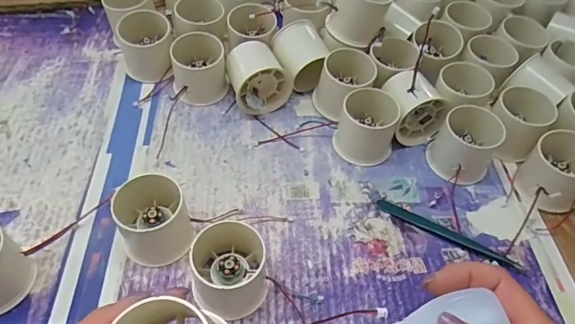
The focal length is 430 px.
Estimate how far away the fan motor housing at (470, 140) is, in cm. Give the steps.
Edge pixels: (484, 107), (445, 179)
Real size across the view ≈ 7.5 cm
Size in pixels = √((484 - 445)² + (179 - 107)²) = 82 px
Depth = focal length · real size / size in pixels = 430 · 7.5 / 82 = 39.3 cm
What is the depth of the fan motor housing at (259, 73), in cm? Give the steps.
Edge pixels: (233, 48), (277, 109)
Real size across the view ≈ 7.6 cm
Size in pixels = √((277 - 233)² + (109 - 48)²) = 75 px
Depth = focal length · real size / size in pixels = 430 · 7.6 / 75 = 43.6 cm
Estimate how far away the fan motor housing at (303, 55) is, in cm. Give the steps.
Edge pixels: (283, 26), (316, 85)
Real size across the view ≈ 7.1 cm
Size in pixels = √((316 - 283)² + (85 - 26)²) = 68 px
Depth = focal length · real size / size in pixels = 430 · 7.1 / 68 = 44.9 cm
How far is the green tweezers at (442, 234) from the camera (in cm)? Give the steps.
Edge pixels: (376, 201), (522, 268)
Real size across the view ≈ 13.5 cm
Size in pixels = √((522 - 376)² + (268 - 201)²) = 161 px
Depth = focal length · real size / size in pixels = 430 · 13.5 / 161 = 36.1 cm
